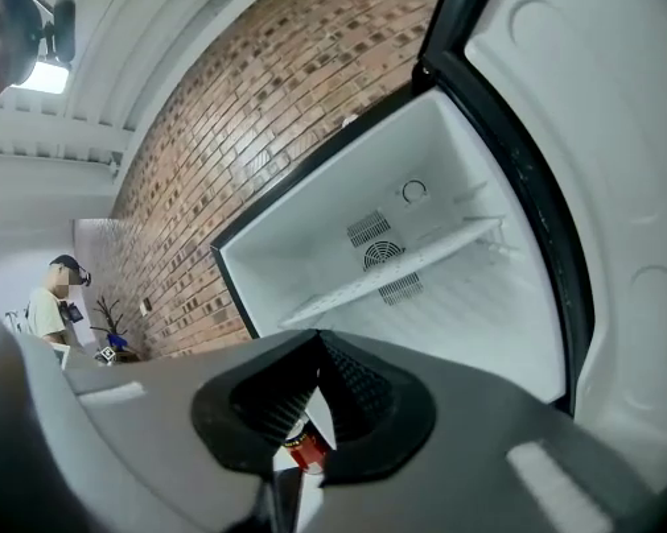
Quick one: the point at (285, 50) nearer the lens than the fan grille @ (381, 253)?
no
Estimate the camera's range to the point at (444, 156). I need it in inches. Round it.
about 9 in
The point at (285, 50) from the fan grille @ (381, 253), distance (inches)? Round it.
about 33 in
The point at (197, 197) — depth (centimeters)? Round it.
about 75 cm
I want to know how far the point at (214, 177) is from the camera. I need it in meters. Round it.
about 0.70 m
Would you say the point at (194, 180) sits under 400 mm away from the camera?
no
